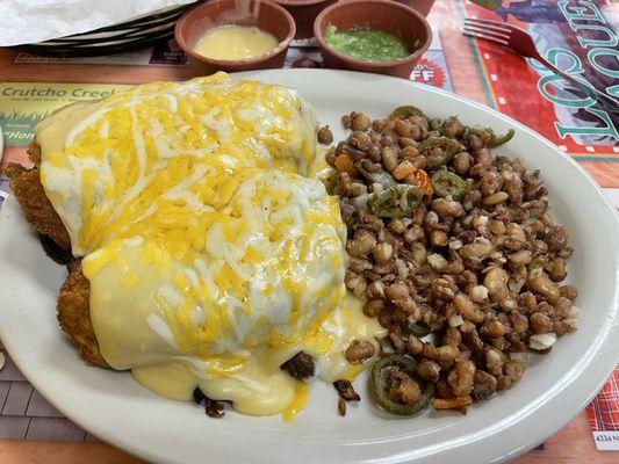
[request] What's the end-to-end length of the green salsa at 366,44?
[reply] 5.1 cm.
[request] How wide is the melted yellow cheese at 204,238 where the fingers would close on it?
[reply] 11.3 cm.
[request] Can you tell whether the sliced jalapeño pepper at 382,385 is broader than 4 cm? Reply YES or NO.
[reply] NO.
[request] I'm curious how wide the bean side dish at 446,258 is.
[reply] 10.1 cm.
